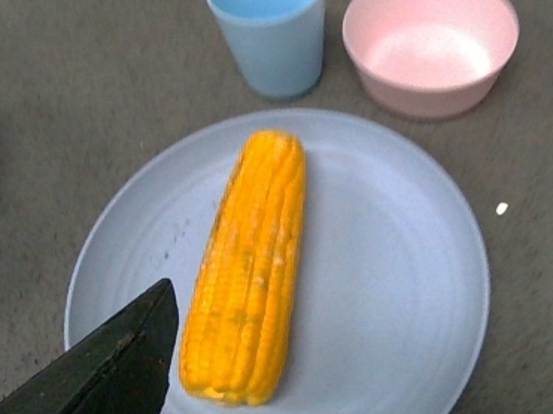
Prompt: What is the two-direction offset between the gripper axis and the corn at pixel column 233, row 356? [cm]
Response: Left 6.7 centimetres, then down 14.3 centimetres.

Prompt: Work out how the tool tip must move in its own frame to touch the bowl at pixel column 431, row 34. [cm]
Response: Right 4.5 centimetres, then down 7.5 centimetres, then forward 37.1 centimetres.

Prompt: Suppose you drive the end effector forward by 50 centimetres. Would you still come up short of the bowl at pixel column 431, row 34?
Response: Nope.

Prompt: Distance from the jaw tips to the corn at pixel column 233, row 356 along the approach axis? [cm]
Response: About 11.4 centimetres.

